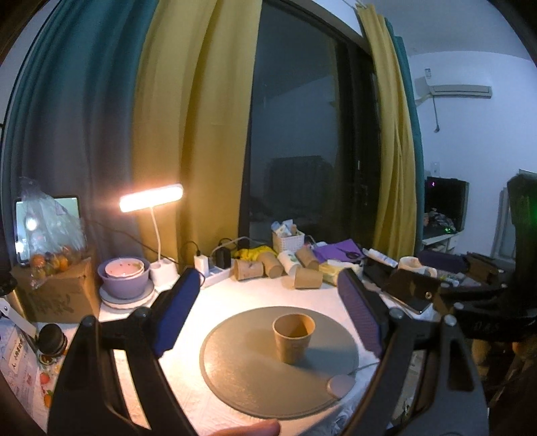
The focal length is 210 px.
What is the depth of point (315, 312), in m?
0.481
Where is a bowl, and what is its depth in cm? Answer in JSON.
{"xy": [124, 288], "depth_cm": 41.5}
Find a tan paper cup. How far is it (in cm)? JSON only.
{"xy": [306, 279], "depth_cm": 57.7}
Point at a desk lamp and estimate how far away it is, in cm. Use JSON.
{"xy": [163, 271], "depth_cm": 54.5}
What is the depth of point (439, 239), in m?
1.080
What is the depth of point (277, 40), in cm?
89.5
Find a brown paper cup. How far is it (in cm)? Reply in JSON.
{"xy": [293, 330], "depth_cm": 34.8}
